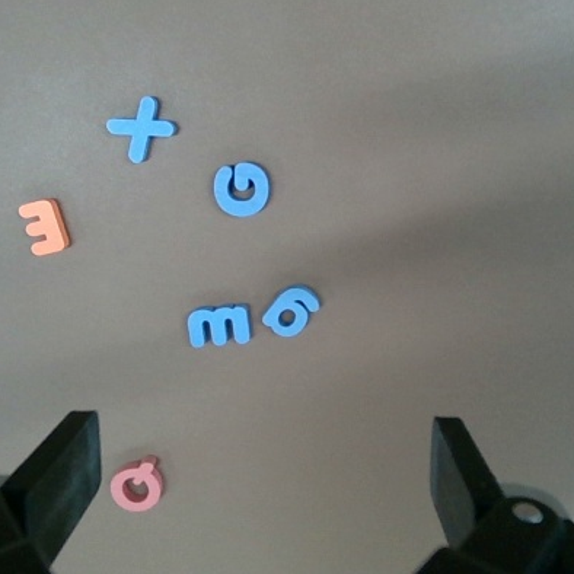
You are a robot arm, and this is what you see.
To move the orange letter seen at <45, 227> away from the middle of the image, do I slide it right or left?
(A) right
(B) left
B
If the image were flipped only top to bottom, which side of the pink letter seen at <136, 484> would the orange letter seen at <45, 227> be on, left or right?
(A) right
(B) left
B
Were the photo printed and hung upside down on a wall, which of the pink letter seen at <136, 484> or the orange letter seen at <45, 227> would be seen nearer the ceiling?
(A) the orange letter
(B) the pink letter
B
